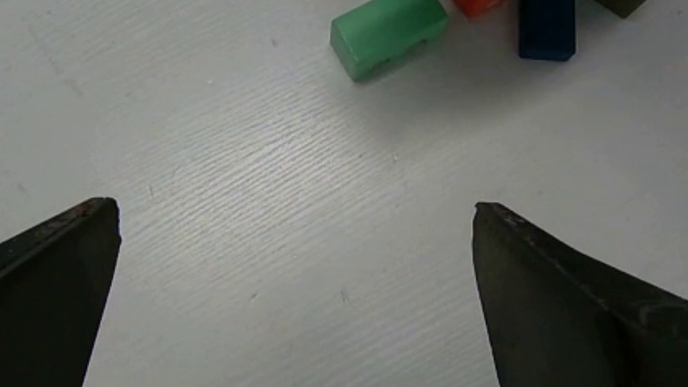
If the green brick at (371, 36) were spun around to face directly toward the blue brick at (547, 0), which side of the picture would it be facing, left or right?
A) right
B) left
A) right
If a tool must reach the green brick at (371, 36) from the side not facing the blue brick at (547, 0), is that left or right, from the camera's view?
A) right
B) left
B) left
